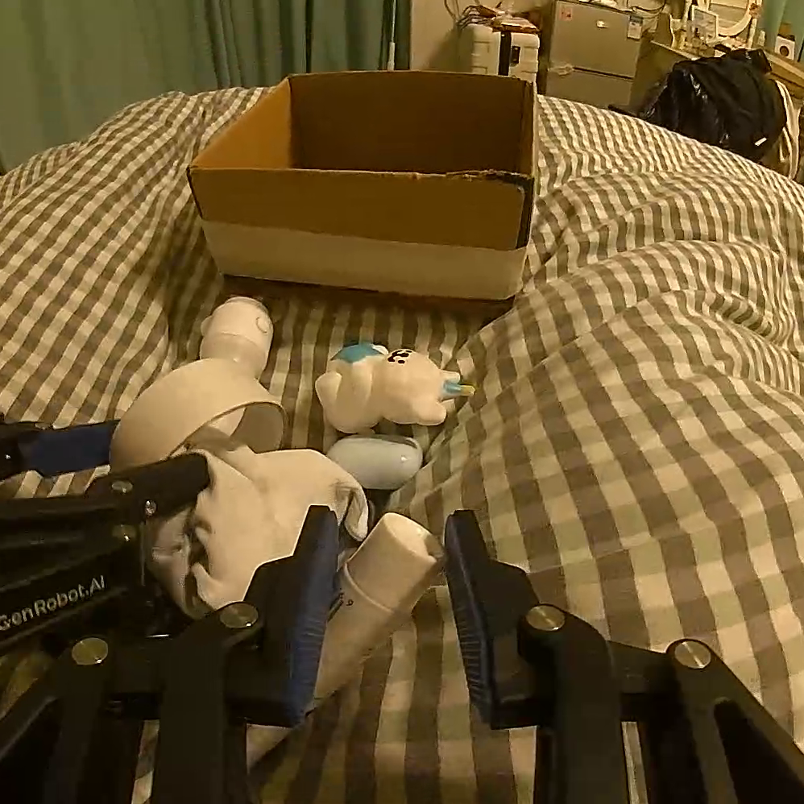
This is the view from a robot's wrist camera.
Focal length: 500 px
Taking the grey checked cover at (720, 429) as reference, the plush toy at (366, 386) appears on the left side in the photo.
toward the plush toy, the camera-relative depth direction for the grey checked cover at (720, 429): farther
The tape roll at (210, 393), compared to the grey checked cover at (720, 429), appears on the left side in the image.
